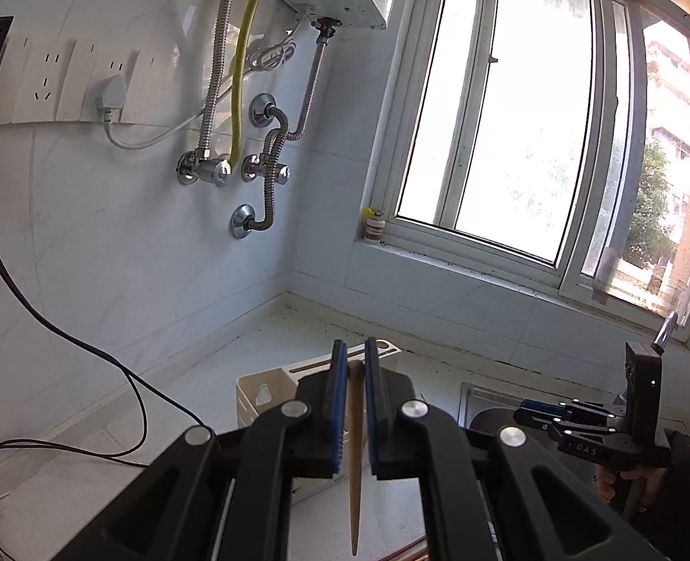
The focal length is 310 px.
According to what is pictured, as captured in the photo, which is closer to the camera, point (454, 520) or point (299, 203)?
point (454, 520)

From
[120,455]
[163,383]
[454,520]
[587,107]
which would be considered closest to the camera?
[454,520]

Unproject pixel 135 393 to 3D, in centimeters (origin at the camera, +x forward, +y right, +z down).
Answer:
(37.6, -32.7, 17.4)

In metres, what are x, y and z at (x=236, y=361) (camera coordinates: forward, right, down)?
(0.552, -0.206, 0.154)

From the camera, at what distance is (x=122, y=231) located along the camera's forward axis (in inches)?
12.30

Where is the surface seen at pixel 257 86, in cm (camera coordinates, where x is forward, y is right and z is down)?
(43.4, -15.2, -32.6)

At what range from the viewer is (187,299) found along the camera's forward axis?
1.535ft

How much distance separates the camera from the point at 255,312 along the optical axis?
0.681 m

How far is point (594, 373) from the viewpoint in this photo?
56.0cm

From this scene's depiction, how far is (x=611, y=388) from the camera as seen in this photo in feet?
1.791

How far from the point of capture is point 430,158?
695 mm

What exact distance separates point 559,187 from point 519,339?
384 mm

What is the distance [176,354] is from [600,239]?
3.019ft

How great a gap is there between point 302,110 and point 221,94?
16.8 cm

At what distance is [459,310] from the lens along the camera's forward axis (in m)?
0.659

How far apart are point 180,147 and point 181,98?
69 mm

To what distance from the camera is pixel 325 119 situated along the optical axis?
65.3 cm

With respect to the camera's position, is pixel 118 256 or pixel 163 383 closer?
pixel 118 256

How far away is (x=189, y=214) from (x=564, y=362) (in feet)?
2.730

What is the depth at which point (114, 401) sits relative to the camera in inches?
13.26

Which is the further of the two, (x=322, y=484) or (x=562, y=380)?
(x=562, y=380)

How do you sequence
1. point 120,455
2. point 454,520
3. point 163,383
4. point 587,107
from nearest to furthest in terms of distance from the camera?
point 454,520 < point 120,455 < point 163,383 < point 587,107

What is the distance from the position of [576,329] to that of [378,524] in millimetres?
592
